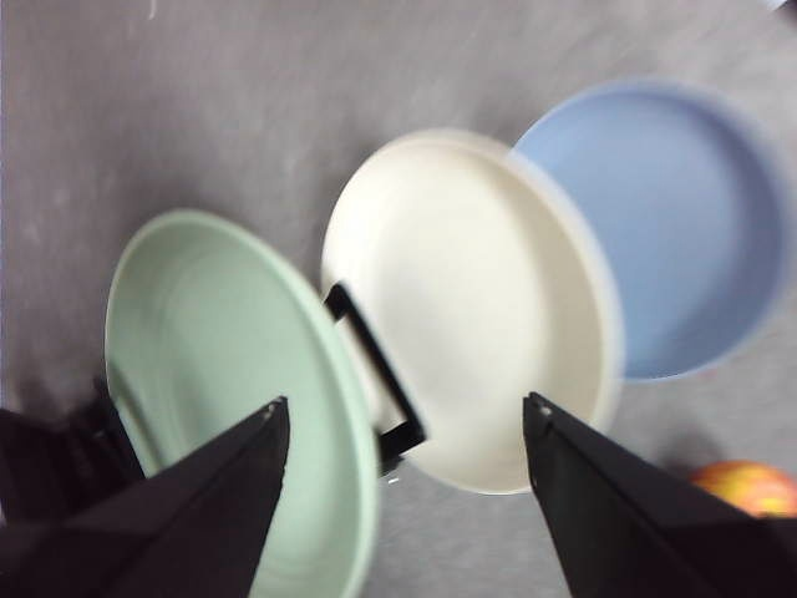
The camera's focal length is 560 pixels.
Q: Which side border of the image, right or left, has less space between it and the apple?
A: right
Q: Would cropping away the right half of this picture keep the apple in view?
A: no
Q: If you were moving the blue plate at 681,196 instead, would you move it right or left, as the camera sees it, to put it dead centre?
A: left
Q: In a 1x2 grid whose cells are indexed by decreasing x, which cell contains the blue plate at 681,196, column 1 or column 0?
A: column 0
